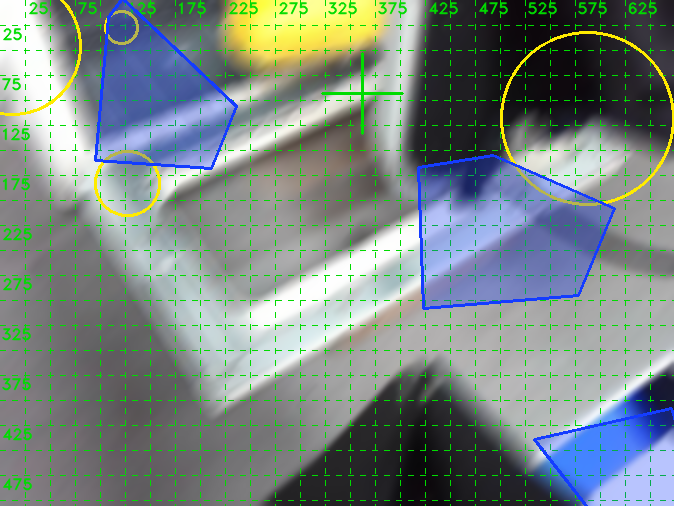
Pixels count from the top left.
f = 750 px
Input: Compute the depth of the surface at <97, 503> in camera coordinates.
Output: about 38.8 cm
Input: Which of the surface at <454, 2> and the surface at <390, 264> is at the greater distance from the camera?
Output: the surface at <390, 264>
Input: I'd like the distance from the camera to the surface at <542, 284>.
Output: about 45.7 cm
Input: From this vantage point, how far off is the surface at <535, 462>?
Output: about 40.2 cm
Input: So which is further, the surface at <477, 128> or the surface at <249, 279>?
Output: the surface at <249, 279>
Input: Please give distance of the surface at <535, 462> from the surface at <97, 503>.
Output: about 22.4 cm
